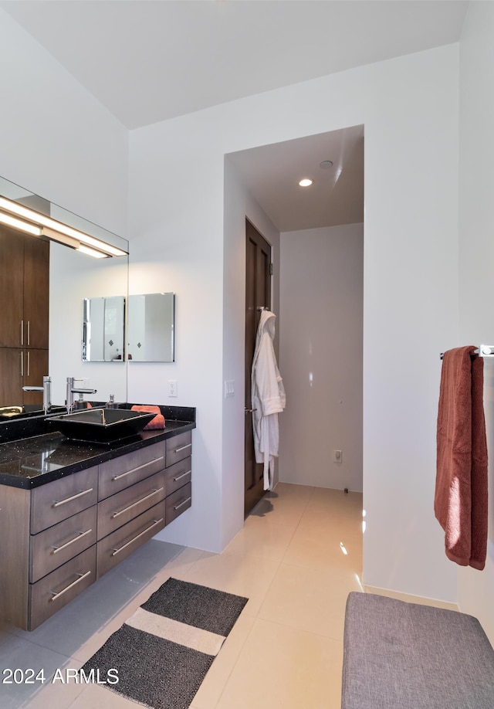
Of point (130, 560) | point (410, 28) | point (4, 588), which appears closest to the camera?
point (4, 588)

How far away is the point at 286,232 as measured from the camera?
12.1 ft

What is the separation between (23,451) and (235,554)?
1.45m

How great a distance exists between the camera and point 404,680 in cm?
91

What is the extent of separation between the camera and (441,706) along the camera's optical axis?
832 mm

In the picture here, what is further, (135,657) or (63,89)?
(63,89)

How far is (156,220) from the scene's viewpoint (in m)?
2.52

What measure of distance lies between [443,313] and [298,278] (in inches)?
77.5

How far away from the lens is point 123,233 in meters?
2.58

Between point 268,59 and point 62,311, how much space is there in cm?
190

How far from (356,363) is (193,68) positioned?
8.62 ft

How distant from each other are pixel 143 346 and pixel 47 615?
5.27 ft

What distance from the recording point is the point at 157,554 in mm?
2289

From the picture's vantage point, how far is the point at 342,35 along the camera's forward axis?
182cm

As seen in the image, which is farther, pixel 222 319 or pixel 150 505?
pixel 222 319

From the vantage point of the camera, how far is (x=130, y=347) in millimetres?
2598

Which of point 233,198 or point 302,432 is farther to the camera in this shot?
point 302,432

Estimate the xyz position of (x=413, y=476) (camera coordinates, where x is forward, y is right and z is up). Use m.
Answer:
(1.89, 0.90, -0.66)

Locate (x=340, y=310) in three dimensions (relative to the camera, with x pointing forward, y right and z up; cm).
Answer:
(349, 94, 44)

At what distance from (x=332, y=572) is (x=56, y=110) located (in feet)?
10.5

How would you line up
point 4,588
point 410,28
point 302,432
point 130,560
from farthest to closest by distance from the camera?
1. point 302,432
2. point 130,560
3. point 410,28
4. point 4,588

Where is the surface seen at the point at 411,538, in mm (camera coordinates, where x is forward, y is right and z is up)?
(1881, 888, -996)

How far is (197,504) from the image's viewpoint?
236cm
